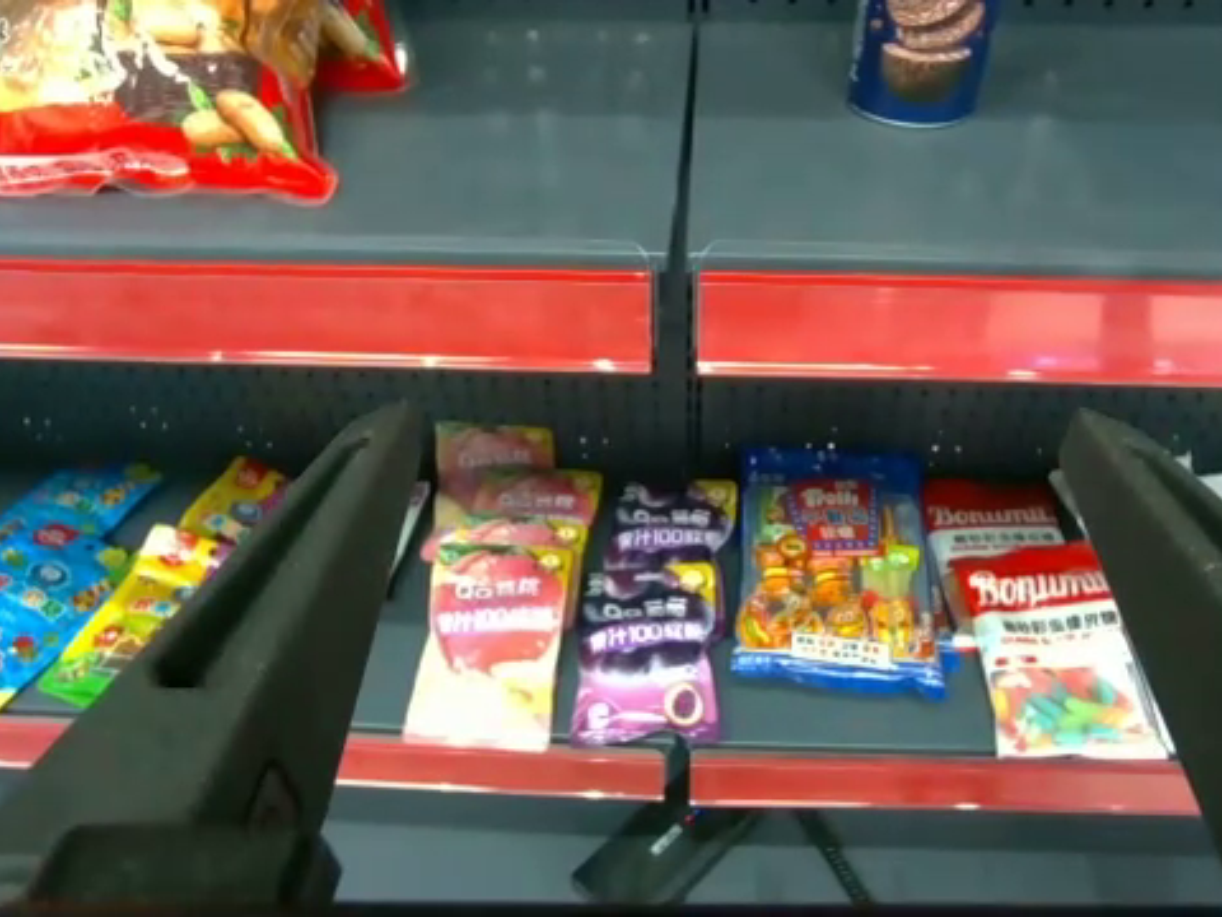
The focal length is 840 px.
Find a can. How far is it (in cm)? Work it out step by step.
Location: (920, 92)
Edges: (854, 63), (983, 63)
Apparent span = 983 - 854 = 129 px
True span: about 6.0 cm
Depth = focal length * true span / apparent span = 840 * 6.0 / 129 = 39.1 cm
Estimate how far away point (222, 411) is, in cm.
80.6
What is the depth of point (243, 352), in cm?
34.1
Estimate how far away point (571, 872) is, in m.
0.896
